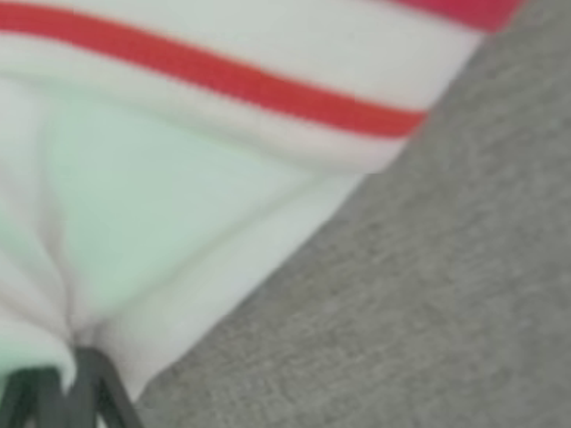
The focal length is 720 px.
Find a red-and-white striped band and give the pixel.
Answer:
(13, 21)

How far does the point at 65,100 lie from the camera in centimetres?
9.9

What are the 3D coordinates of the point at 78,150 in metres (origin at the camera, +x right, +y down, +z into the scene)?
(-0.028, -0.009, 0.099)

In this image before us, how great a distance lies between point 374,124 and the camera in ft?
0.36

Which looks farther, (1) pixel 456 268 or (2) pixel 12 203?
(1) pixel 456 268

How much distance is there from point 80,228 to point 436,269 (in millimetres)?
53

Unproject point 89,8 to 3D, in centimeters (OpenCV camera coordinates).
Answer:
(-2.7, -2.9, 9.9)

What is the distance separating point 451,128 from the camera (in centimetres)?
11.7

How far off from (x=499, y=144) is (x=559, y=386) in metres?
0.04

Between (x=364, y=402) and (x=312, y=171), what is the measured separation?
0.04 metres

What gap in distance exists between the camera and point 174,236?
102mm

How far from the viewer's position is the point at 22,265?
0.09 m

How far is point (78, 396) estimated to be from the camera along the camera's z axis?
0.09 meters

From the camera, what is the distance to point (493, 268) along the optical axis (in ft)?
0.39

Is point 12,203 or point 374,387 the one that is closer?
point 12,203

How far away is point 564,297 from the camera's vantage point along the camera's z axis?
0.404 ft

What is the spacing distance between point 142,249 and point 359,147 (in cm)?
3.4
